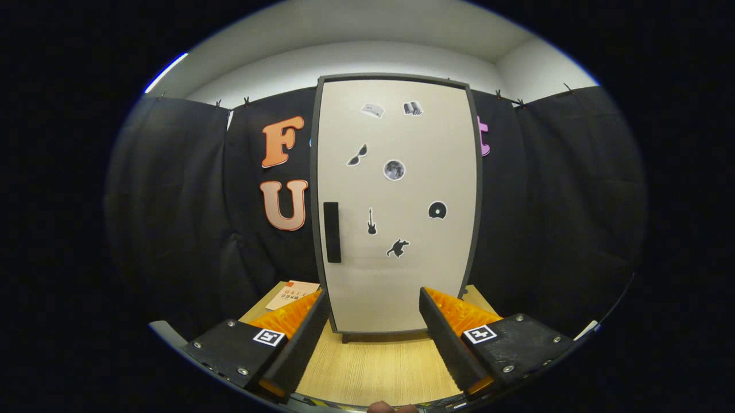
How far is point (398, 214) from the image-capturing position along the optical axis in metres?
0.36

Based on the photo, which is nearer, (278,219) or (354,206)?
(354,206)

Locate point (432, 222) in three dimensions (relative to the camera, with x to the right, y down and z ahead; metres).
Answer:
(0.120, 0.019, 0.362)

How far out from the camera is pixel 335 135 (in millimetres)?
329

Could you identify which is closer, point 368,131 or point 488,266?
point 368,131

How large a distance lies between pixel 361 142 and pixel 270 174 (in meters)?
0.81

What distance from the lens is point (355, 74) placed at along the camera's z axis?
294 millimetres

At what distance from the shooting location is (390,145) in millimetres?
333

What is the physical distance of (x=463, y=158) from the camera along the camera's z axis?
0.34 m

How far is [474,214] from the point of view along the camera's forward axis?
1.176 feet

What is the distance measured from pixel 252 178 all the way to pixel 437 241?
1.05m

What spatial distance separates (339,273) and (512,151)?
113.7 centimetres

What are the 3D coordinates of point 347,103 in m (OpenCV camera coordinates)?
(-0.050, -0.255, 0.314)

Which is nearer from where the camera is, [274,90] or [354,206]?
[354,206]

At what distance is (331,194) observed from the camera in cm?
35.0

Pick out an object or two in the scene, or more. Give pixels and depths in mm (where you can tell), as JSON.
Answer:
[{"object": "wooden table", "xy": [373, 367]}, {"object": "booklet", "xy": [291, 293]}, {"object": "cabinet", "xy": [396, 201], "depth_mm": 353}]

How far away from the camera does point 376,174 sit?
0.34 meters

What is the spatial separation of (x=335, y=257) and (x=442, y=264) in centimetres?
23.1
